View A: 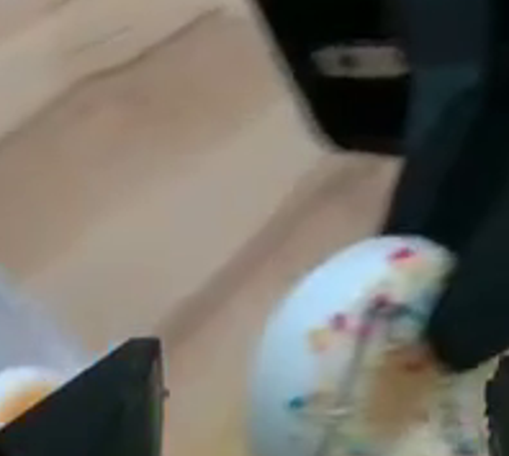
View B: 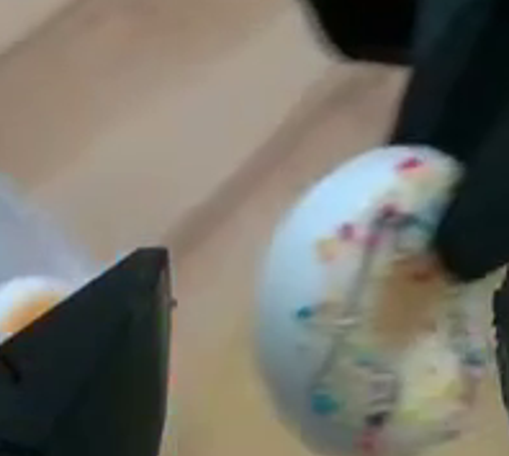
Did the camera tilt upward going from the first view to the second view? no
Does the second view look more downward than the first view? yes
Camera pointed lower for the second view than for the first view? yes
